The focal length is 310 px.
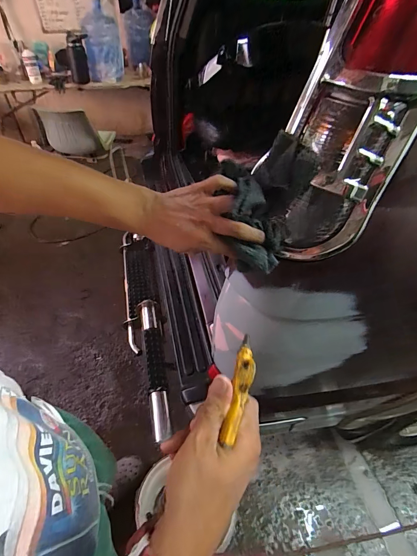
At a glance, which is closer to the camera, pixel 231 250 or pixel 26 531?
pixel 26 531

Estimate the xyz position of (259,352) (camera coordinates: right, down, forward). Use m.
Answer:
(0.087, 0.128, 0.537)

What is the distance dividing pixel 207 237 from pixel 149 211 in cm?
8.5

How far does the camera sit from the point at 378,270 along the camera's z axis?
1.452ft

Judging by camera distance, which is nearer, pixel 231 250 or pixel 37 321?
pixel 231 250

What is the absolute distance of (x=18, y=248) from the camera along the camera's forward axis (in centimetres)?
221.3

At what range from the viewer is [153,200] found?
42.4 cm

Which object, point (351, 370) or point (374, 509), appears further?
point (374, 509)

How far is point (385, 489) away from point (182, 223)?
143.0 centimetres

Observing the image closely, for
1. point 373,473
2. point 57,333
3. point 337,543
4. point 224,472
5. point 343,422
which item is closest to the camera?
point 224,472

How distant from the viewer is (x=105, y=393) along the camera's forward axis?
149.1 centimetres

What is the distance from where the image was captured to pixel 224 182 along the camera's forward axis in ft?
1.309

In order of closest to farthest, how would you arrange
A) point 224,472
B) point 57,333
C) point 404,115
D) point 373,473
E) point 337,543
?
point 224,472
point 404,115
point 337,543
point 373,473
point 57,333

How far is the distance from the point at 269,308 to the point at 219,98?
127.2 centimetres

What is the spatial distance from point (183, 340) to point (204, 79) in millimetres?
1032

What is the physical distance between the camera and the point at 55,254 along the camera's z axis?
2.198m

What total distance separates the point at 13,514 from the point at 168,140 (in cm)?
168.3

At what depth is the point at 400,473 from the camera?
4.186 ft

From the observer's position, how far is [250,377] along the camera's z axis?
30.2cm

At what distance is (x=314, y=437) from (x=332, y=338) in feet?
3.552

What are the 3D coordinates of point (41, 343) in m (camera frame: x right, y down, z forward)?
(-0.903, 0.356, 1.675)

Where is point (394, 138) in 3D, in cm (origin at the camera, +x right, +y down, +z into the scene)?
(20.9, -15.6, 36.2)

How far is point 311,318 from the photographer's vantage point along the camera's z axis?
19.06 inches
